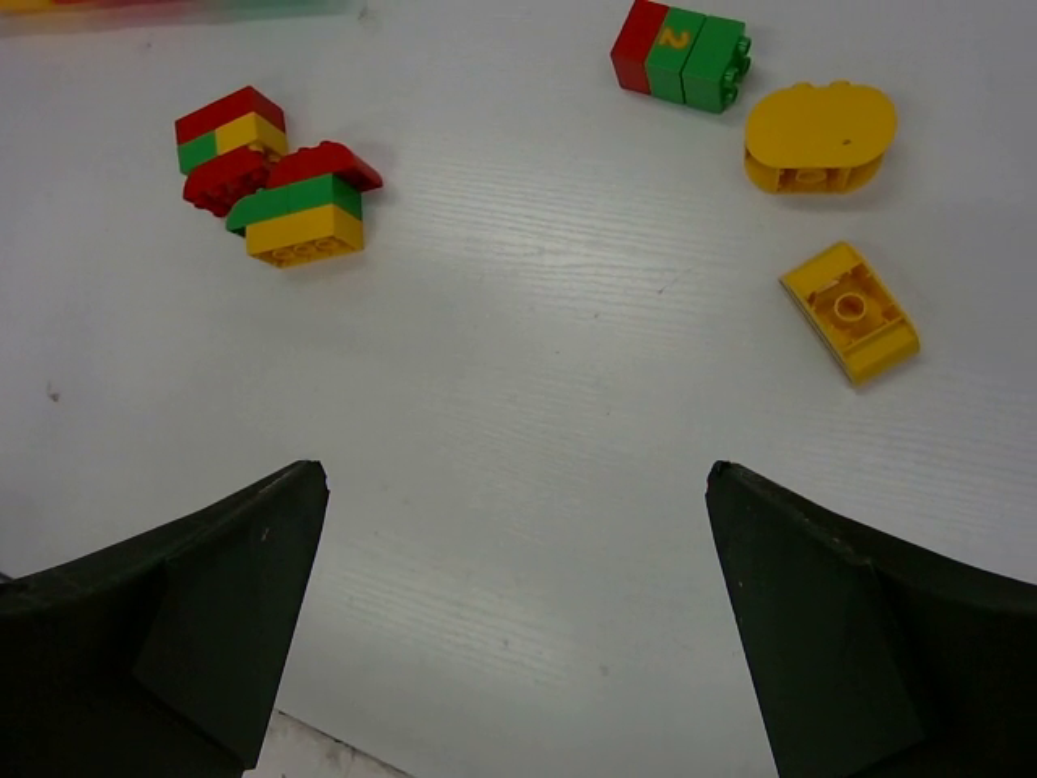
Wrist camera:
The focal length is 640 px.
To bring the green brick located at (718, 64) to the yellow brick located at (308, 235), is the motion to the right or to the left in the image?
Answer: left
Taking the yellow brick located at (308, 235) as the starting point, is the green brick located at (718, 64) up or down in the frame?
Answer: up
